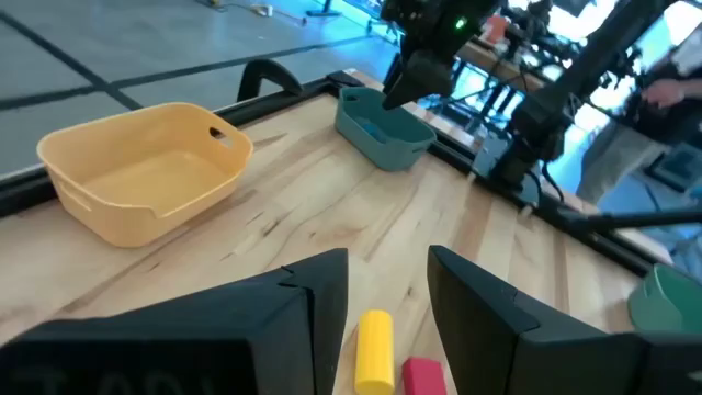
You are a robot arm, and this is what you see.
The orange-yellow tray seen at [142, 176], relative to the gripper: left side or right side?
Left.

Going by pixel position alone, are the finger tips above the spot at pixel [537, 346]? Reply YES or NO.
YES.

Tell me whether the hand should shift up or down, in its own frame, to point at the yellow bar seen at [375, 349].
Down.

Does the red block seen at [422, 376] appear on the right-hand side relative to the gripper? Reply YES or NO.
YES.

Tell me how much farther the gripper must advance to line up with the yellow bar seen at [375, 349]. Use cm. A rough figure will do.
12 centimetres.

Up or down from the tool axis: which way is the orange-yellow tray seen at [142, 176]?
Down.

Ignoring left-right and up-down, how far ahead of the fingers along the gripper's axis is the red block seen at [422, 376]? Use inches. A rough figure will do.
5 inches.

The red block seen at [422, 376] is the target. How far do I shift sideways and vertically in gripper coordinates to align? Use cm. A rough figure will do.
Right 4 centimetres and down 17 centimetres.

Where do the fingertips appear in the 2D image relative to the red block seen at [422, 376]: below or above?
Above.

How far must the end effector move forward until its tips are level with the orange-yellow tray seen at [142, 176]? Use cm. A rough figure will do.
24 centimetres.

